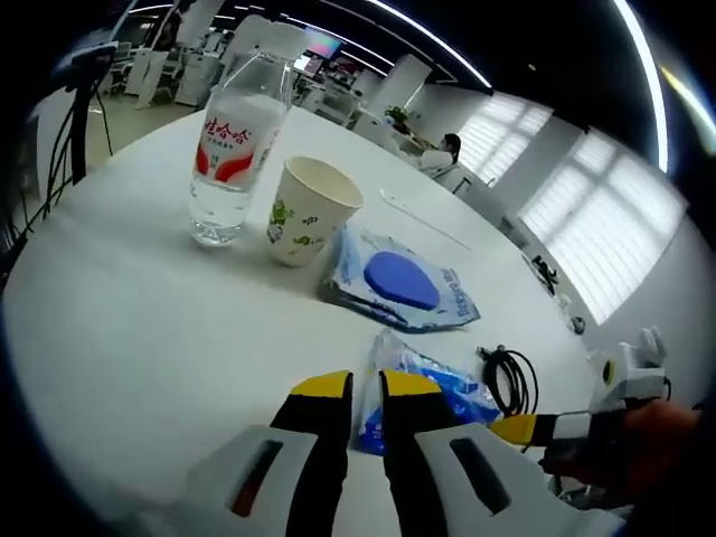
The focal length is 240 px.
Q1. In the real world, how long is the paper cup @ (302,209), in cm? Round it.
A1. 10 cm

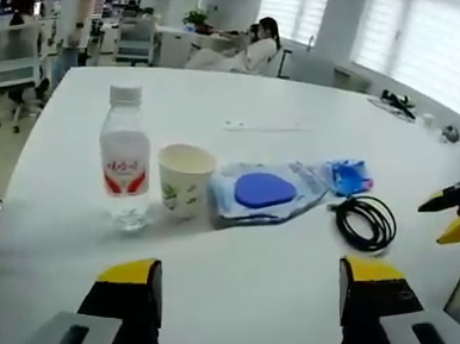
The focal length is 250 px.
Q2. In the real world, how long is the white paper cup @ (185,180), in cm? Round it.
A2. 10 cm

